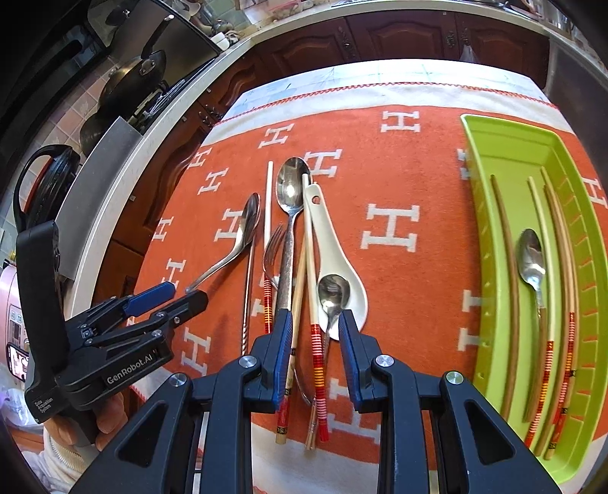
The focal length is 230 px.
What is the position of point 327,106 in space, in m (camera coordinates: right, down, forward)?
(0.020, -0.229, 0.289)

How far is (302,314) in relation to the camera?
0.186 m

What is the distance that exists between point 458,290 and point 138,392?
415 millimetres

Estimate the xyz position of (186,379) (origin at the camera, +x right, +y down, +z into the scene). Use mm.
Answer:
(-45, 42, 65)

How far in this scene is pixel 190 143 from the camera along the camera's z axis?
18.47 inches

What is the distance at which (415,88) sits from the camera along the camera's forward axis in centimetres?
24.7

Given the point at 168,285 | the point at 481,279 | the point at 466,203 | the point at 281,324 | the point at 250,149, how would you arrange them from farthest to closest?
the point at 250,149 → the point at 168,285 → the point at 466,203 → the point at 481,279 → the point at 281,324

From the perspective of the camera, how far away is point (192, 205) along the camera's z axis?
1.031 feet

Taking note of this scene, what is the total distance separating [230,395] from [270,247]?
16.6cm

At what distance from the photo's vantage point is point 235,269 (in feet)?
0.763

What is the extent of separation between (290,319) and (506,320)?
15.4cm

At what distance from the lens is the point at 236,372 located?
72 mm

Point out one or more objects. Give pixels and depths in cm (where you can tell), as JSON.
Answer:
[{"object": "fork", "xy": [273, 243], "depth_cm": 21.8}, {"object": "green tray", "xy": [490, 160], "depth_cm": 16.8}, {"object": "small steel spoon", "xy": [334, 292], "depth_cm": 17.2}, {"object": "pan", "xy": [132, 75]}, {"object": "white ceramic spoon", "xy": [334, 250], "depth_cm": 18.2}, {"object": "large steel spoon", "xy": [291, 186], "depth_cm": 22.5}]

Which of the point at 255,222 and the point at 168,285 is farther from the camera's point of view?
the point at 255,222

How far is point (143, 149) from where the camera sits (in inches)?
13.46

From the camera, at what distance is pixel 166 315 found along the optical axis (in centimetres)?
13.6

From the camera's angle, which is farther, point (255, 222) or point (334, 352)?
point (255, 222)

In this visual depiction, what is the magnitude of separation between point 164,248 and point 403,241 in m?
0.329
